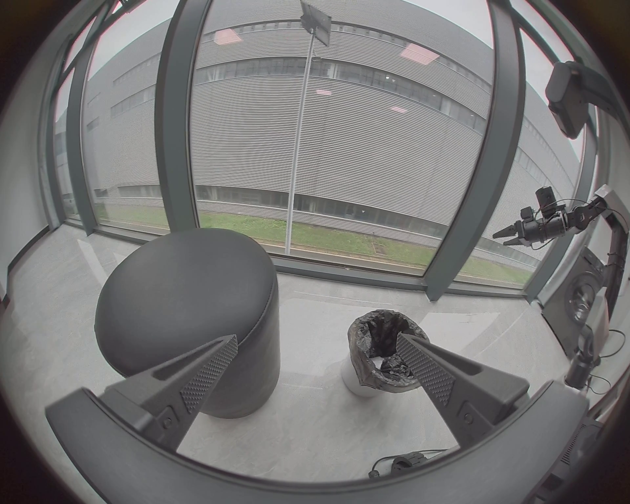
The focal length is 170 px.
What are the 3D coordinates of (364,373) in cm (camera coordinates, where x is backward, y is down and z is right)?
(-33.3, 27.7, 11.4)

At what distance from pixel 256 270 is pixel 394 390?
15.58 inches

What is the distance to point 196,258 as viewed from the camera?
0.780ft

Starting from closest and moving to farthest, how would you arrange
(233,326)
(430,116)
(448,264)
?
(233,326) < (430,116) < (448,264)

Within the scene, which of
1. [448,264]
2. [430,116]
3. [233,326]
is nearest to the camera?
[233,326]

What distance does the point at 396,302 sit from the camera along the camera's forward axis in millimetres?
831

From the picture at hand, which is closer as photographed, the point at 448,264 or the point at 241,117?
the point at 241,117

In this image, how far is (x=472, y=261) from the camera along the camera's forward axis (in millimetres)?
903

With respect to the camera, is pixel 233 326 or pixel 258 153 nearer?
pixel 233 326

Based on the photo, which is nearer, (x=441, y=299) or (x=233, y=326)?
(x=233, y=326)

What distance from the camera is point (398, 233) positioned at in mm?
836

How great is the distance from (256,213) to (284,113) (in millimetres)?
485

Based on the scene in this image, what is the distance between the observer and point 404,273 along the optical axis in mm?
962

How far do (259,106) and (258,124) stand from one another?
80 millimetres

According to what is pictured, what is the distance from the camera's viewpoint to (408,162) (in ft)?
2.109

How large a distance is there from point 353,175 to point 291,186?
0.280 m

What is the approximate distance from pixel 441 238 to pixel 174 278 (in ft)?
3.650

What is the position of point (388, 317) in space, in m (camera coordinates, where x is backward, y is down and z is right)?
(-0.462, 0.191, 0.219)

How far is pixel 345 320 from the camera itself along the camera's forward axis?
2.326ft

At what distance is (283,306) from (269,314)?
546mm

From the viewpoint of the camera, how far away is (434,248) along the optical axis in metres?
0.866

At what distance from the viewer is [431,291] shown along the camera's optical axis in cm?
86.6

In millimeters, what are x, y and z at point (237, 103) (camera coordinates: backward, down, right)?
(-541, -640, -333)
